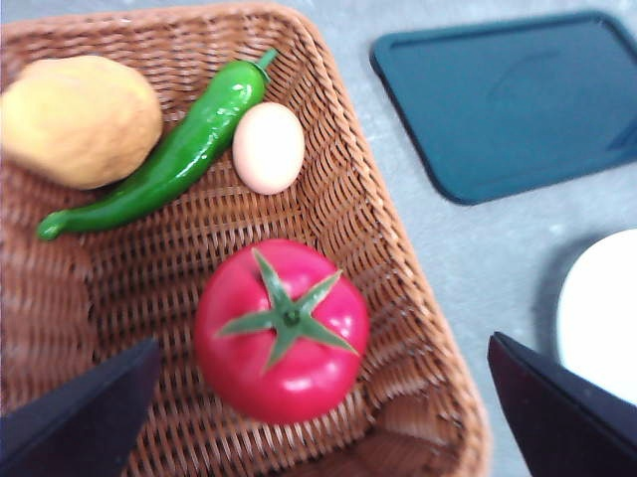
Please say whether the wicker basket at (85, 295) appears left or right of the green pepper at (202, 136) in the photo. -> left
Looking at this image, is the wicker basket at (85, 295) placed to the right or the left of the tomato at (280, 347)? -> left
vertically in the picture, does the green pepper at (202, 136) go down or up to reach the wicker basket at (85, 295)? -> down
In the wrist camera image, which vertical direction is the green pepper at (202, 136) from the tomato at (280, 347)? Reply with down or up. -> up
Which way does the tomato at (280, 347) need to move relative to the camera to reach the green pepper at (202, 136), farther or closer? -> farther
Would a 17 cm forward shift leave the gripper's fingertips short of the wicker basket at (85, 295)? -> No.
